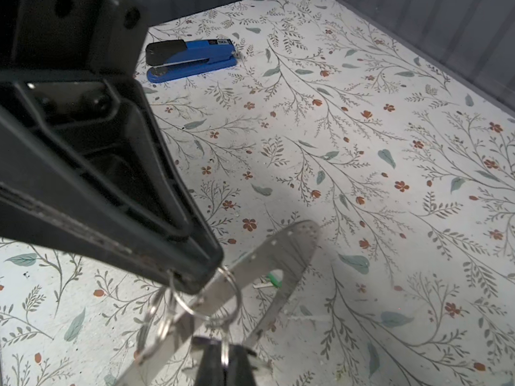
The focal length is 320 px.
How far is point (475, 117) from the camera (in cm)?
48.0
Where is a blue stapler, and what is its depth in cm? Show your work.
Position in the image: (177, 59)
Edges: (147, 63), (234, 51)
Apparent size = √((234 − 147)² + (63 − 51)²) = 88 px
Actual size ≈ 14.4 cm
Distance = focal length × actual size ÷ apparent size = 320 × 14.4 ÷ 88 = 52.4 cm
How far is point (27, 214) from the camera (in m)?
0.09
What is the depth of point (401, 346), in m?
0.30
